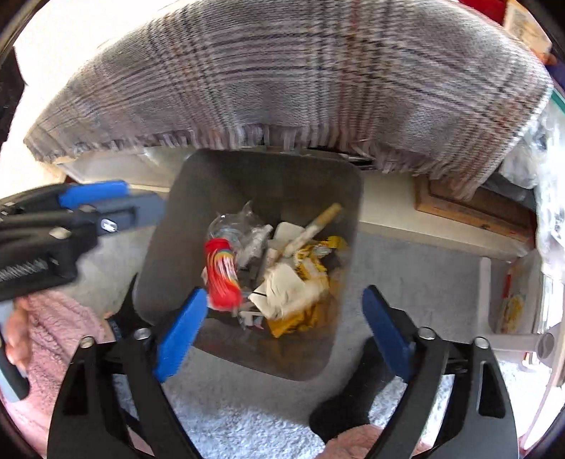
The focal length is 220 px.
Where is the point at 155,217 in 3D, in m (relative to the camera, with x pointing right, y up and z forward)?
(-0.077, 0.007, 0.117)

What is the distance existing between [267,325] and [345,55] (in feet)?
0.902

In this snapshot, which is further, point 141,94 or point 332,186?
point 332,186

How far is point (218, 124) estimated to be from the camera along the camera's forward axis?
0.610 feet

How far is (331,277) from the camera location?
0.818 feet

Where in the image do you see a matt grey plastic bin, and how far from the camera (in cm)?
[168, 246], 21.9 cm

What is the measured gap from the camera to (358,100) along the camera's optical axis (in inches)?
5.06

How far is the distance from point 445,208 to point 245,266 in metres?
0.365

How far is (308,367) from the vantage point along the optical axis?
0.146 m

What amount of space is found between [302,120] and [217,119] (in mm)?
80

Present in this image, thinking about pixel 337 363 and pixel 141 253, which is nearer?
pixel 337 363

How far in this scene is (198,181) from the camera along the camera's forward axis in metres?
0.243

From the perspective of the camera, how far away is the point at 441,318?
12.45 inches

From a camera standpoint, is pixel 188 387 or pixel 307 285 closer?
pixel 307 285

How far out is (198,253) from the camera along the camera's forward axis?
27.3 centimetres

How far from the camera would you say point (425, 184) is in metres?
0.336

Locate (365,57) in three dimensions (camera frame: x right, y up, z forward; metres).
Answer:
(0.049, 0.103, 0.094)

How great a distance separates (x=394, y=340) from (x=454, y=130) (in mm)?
150
